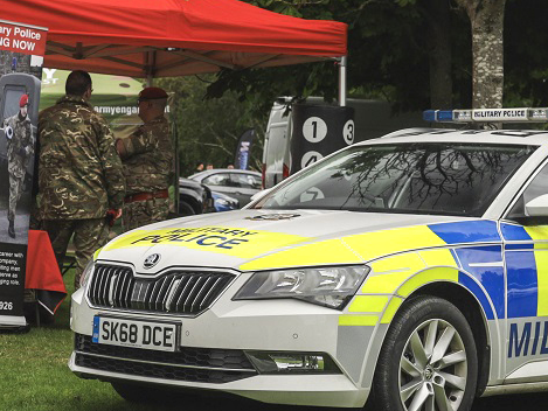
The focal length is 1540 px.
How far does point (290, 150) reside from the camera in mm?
14102

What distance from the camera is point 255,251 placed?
24.8 ft

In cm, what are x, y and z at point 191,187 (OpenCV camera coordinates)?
(-180, -39, 3336)

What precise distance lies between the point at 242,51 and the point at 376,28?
3.47 metres

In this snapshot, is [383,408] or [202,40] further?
[202,40]

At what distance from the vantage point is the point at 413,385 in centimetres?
773

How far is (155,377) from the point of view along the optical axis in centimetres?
763

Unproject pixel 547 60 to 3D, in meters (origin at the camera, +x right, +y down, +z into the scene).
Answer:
(3.07, -1.64, 17.45)

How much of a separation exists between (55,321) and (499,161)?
17.3 ft

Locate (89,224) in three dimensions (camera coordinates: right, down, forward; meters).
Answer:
(-1.49, 0.16, 12.35)

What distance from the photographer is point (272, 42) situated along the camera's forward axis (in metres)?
13.1

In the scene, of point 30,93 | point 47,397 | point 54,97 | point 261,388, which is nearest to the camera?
point 261,388

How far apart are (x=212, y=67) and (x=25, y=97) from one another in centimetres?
521

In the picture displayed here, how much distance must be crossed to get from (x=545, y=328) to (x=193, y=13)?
5.39 m

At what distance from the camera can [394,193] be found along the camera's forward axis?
28.5 feet

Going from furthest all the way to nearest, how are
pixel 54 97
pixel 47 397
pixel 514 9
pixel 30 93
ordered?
pixel 54 97 → pixel 514 9 → pixel 30 93 → pixel 47 397

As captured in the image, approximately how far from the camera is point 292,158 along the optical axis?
14.0 meters

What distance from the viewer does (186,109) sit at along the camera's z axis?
2782 inches

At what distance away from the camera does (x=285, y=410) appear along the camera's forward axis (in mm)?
8625

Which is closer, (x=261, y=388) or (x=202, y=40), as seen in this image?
(x=261, y=388)

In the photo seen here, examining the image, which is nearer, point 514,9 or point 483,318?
point 483,318

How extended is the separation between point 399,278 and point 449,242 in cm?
49

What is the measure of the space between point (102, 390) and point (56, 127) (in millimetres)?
3491
